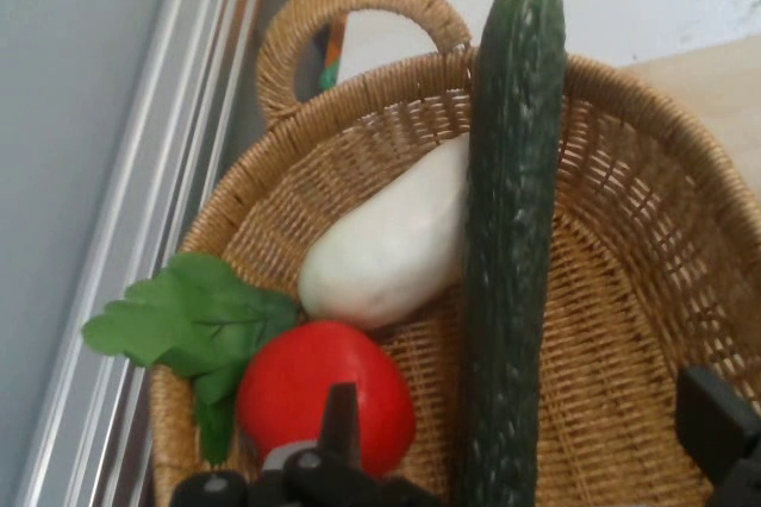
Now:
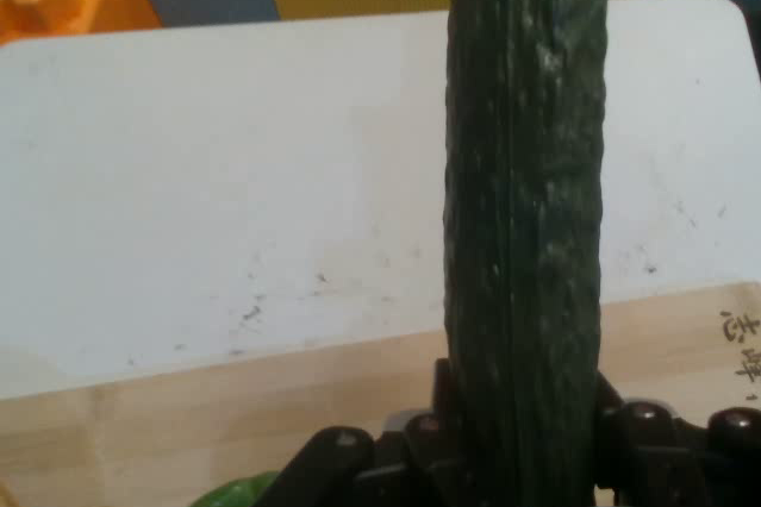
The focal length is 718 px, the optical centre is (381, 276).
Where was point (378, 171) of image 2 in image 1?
out of view
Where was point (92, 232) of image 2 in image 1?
out of view
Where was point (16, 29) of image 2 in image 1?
out of view
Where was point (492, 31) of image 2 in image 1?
moved
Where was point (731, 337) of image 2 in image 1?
out of view
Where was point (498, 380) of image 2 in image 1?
moved
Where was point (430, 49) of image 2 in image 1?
out of view
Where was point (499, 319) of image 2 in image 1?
moved
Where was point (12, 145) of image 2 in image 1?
out of view
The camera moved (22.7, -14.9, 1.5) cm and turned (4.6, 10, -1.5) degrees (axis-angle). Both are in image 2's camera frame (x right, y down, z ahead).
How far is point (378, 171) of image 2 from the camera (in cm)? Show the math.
In image 1: out of view, so can't triangulate
Depth by eye ≈ 47.8 cm
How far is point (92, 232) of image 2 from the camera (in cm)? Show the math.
In image 1: out of view, so can't triangulate
Depth by eye ≈ 47.9 cm
